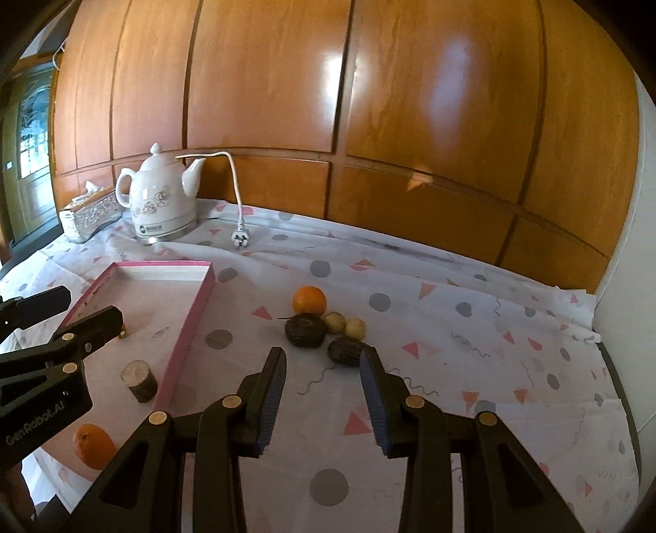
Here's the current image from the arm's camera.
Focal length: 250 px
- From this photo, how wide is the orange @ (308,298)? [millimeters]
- 38mm
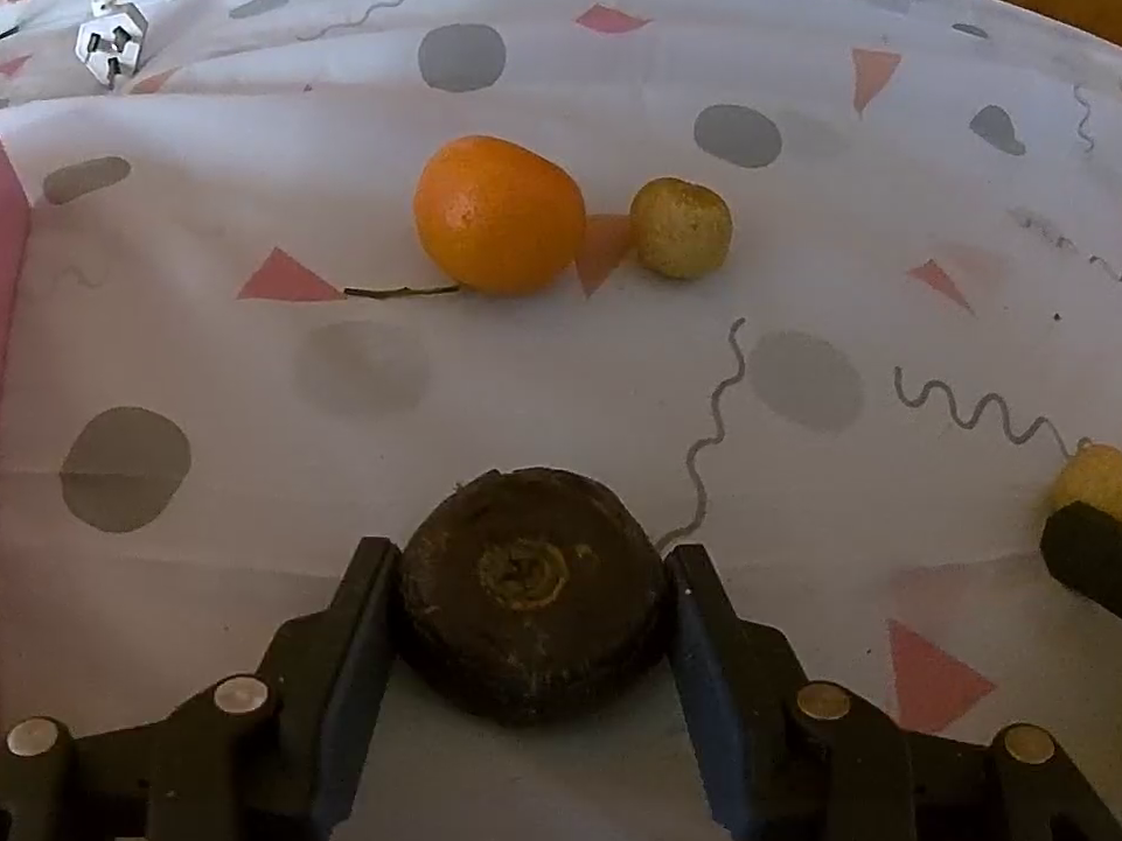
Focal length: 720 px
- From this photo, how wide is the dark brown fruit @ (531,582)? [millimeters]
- 40mm
